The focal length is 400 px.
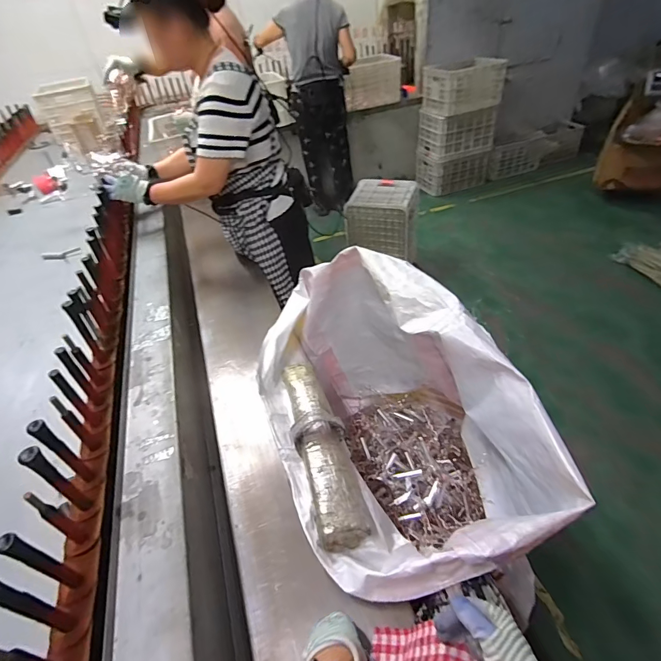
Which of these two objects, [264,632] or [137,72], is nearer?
[264,632]

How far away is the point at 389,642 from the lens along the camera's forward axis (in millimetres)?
574

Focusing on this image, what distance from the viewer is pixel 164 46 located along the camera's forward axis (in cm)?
112.5

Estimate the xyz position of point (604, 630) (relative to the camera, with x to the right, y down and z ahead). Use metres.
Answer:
(0.744, 0.814, 1.075)

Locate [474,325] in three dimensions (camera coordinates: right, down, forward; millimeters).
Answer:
(273, -9, 752)

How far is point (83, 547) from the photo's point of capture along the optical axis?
52.5cm

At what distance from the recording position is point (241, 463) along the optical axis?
811 millimetres

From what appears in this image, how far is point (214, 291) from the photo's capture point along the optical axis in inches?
49.27

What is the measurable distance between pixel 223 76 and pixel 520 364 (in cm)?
167.5

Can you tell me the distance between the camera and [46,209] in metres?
1.504

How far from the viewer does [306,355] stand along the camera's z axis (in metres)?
1.114

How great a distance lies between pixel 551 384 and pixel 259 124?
1550mm

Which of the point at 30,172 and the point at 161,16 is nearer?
the point at 161,16

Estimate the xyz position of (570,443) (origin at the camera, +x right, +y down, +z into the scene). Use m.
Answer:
(0.913, 0.430, 1.505)

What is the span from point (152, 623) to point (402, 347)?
885 mm

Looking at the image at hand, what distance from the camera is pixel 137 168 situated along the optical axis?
4.404 ft

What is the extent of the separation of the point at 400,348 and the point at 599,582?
86.4 centimetres

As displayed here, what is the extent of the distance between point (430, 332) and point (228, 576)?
56.4 cm

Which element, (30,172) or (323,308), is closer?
(323,308)

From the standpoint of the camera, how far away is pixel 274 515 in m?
0.737

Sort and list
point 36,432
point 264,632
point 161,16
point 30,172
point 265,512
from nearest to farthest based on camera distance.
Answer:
point 36,432
point 264,632
point 265,512
point 161,16
point 30,172

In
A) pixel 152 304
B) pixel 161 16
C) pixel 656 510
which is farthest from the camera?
pixel 656 510

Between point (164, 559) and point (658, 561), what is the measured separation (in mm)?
1360
